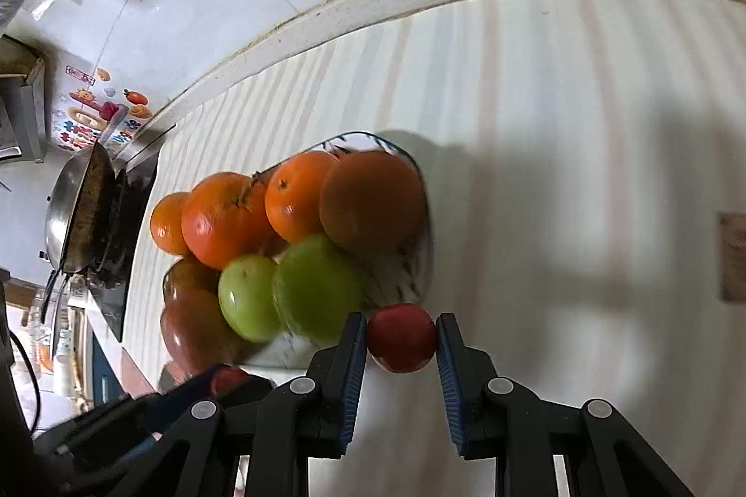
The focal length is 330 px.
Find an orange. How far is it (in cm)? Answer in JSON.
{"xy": [296, 182], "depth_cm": 19.0}
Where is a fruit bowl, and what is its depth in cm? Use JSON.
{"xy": [397, 276], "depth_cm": 18.7}
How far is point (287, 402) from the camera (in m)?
0.070
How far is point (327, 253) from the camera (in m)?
0.172
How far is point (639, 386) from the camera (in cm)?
12.1
